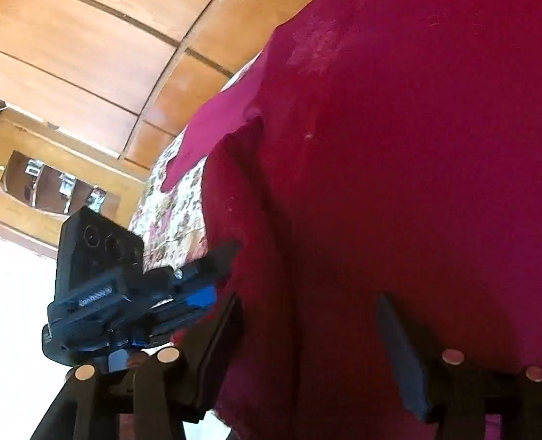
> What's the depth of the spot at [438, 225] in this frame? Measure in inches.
about 4.3 inches
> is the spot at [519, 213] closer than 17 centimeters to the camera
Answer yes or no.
yes
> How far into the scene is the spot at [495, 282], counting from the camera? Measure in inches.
about 3.2 inches
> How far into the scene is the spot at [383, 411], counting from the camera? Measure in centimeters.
about 9.4 centimeters
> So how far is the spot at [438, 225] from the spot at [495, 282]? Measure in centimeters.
about 3.5 centimeters
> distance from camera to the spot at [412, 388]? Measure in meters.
about 0.071 meters
